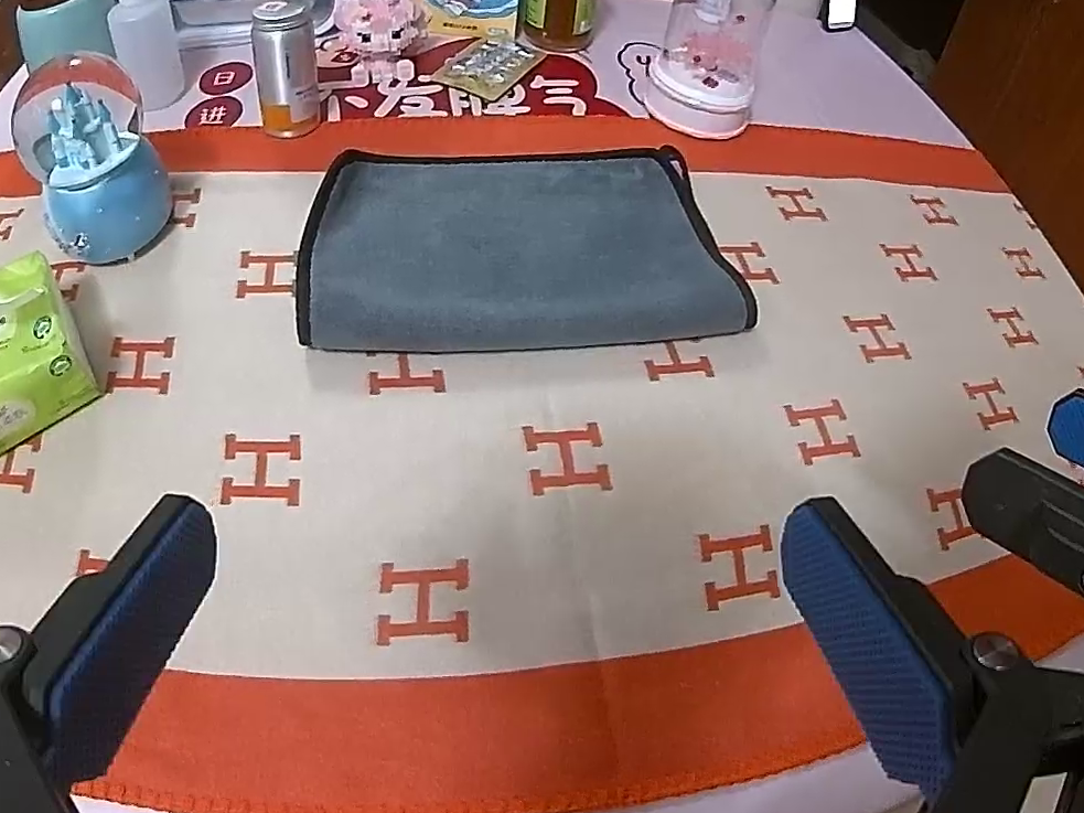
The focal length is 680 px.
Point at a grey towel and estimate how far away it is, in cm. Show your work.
Pixel: (510, 253)
Edge pixels: (299, 253), (716, 248)
Apparent size = √((716 - 299)² + (253 - 248)²) = 417 px
Physical size ≈ 29.6 cm
Depth = focal length × physical size / apparent size = 680 × 29.6 / 417 = 48.3 cm
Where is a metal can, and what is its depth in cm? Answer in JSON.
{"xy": [283, 43], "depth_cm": 49.3}
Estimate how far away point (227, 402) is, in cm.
38.7
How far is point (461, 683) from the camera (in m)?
0.296
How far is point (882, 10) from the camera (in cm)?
264.6
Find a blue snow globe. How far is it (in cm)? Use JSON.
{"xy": [75, 118], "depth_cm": 38.4}
